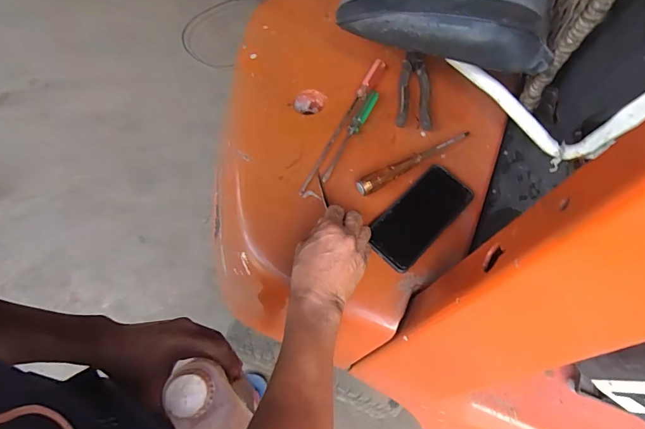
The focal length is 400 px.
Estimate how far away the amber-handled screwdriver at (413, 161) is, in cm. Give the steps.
Edges: (356, 189), (469, 133)
Real size across the view ≈ 19.2 cm
Apparent size = √((469 - 356)² + (189 - 133)²) = 126 px
Depth = focal length · real size / apparent size = 400 · 19.2 / 126 = 61.0 cm
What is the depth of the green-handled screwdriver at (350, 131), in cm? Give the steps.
Edges: (376, 91), (321, 181)
Real size across the view ≈ 16.7 cm
Apparent size = √((376 - 321)² + (181 - 91)²) = 105 px
Depth = focal length · real size / apparent size = 400 · 16.7 / 105 = 63.6 cm
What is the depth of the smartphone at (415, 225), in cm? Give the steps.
Edges: (455, 177), (380, 255)
Real size across the view ≈ 15.8 cm
Apparent size = √((455 - 380)² + (255 - 177)²) = 108 px
Depth = focal length · real size / apparent size = 400 · 15.8 / 108 = 58.5 cm
